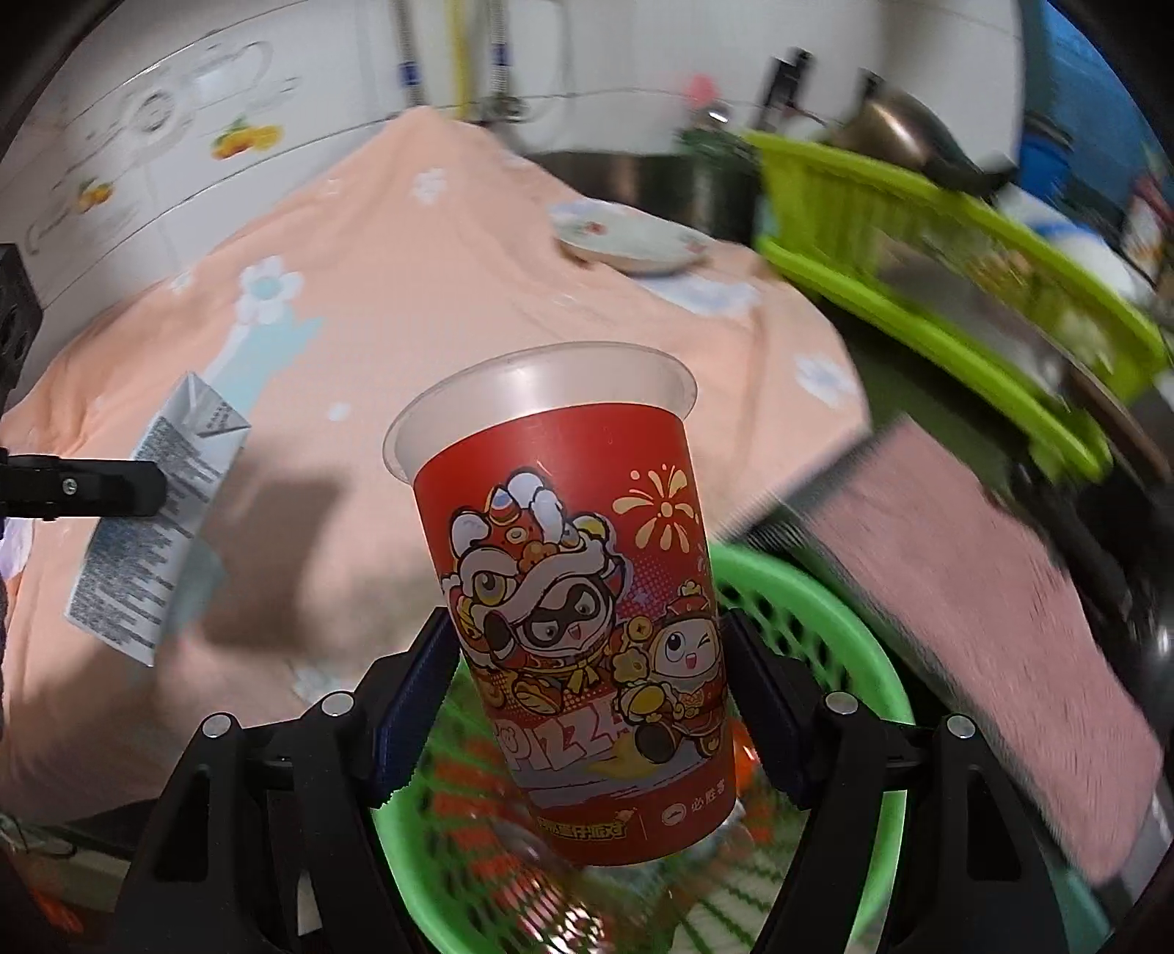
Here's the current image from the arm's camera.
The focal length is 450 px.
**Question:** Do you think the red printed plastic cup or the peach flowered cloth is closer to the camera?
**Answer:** The red printed plastic cup

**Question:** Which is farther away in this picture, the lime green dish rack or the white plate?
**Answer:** The white plate

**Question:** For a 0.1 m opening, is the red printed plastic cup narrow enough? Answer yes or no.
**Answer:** Yes

